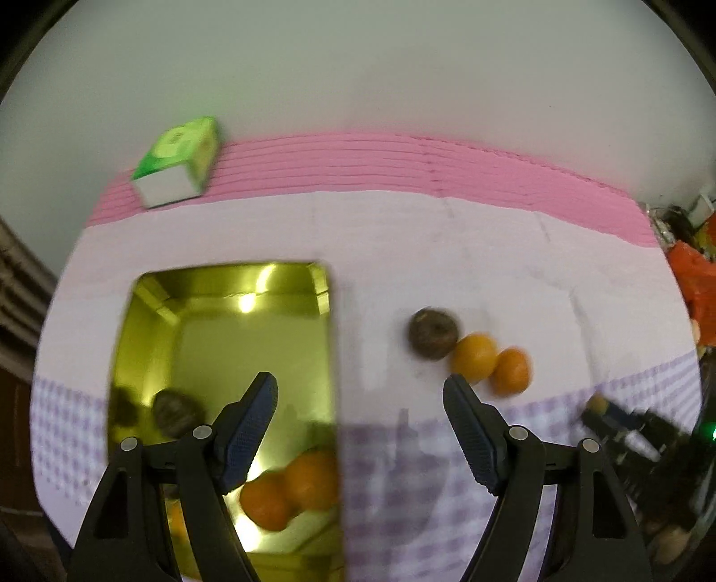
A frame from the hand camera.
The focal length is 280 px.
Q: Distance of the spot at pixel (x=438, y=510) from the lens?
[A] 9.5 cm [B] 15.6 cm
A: [B]
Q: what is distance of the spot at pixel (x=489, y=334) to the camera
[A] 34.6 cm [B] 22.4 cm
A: [B]
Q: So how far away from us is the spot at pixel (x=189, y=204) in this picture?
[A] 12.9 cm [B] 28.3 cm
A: [B]
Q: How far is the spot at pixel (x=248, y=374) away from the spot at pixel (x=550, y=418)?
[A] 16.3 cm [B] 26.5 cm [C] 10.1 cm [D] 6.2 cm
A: [B]
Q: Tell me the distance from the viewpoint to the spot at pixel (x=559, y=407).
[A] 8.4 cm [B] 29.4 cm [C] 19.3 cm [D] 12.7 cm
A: [C]
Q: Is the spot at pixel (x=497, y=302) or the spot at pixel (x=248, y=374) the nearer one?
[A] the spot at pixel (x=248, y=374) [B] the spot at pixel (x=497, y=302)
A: [A]
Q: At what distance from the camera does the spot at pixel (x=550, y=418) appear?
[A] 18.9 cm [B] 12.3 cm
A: [A]
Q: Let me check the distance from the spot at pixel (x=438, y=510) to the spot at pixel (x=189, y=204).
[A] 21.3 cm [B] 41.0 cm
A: [B]
